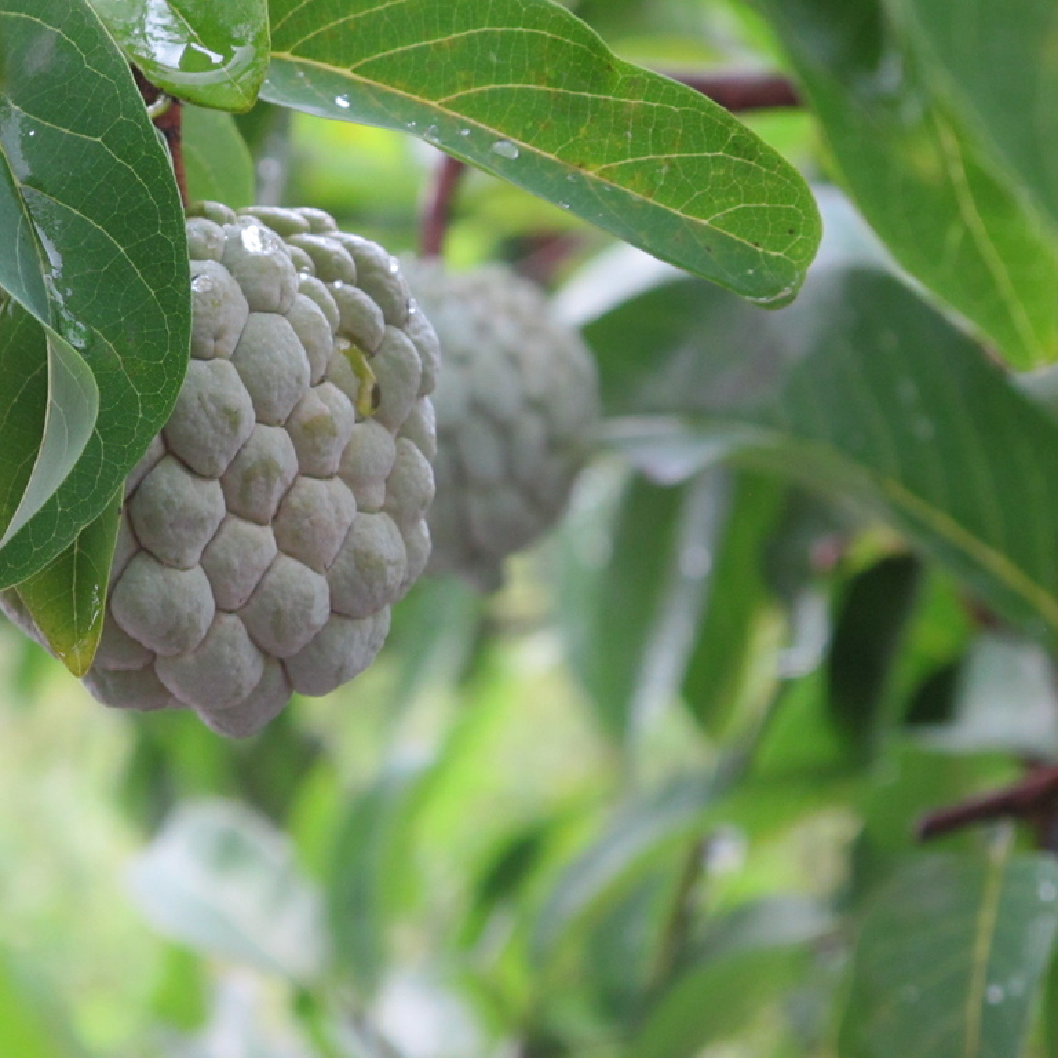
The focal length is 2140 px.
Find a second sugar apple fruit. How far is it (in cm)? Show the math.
Position in the image: (251, 470)
Endpoints: (192, 707), (314, 212)
Apparent span = √((314 − 192)² + (707 − 212)²) = 510 px
Actual span ≈ 7.4 cm
Depth = focal length × actual span ÷ apparent span = 2140 × 7.4 ÷ 510 = 31.1 cm
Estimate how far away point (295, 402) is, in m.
0.31
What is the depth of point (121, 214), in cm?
28.0
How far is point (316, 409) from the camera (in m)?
0.31
